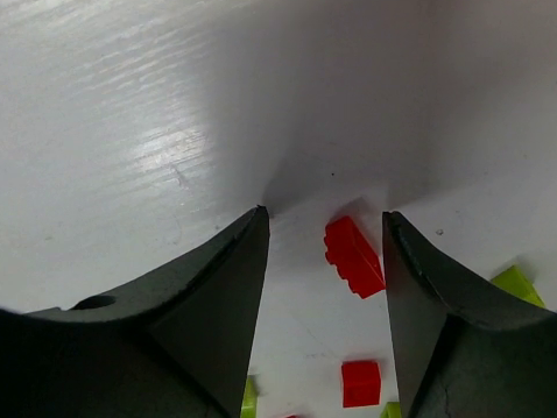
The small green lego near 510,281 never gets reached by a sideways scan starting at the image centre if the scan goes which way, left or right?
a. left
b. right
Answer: a
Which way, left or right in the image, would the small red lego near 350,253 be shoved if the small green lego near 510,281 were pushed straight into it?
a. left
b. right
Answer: a
